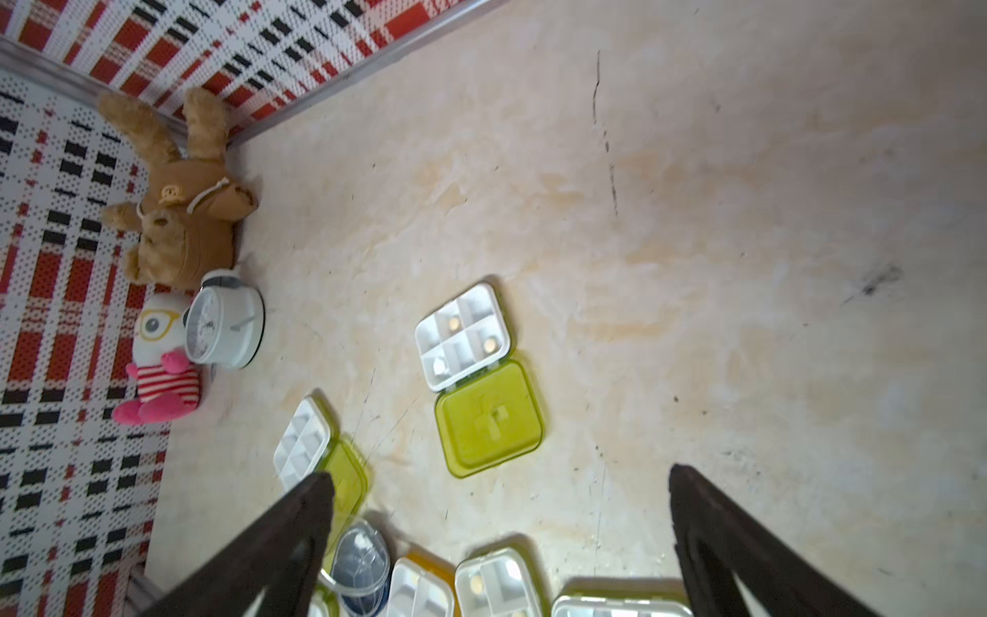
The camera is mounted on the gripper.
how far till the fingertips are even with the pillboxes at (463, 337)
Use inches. Looks like 8.0 inches.
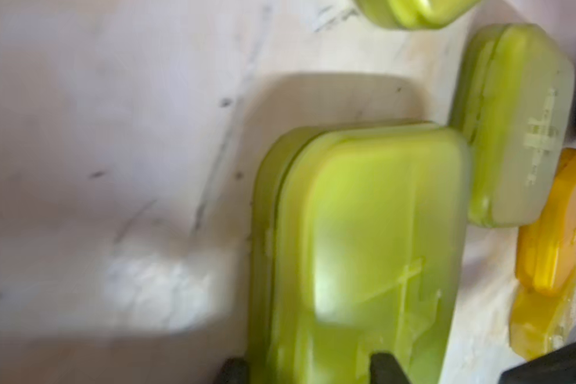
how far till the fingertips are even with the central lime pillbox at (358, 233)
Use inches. Looks like 0.4 inches.
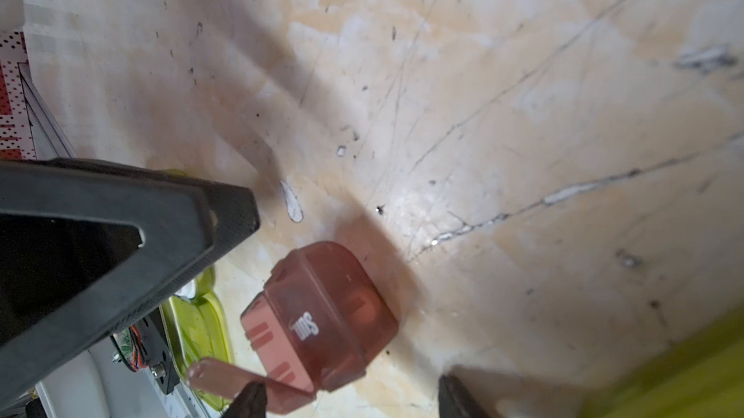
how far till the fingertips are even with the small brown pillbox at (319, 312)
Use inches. Looks like 0.4 inches.
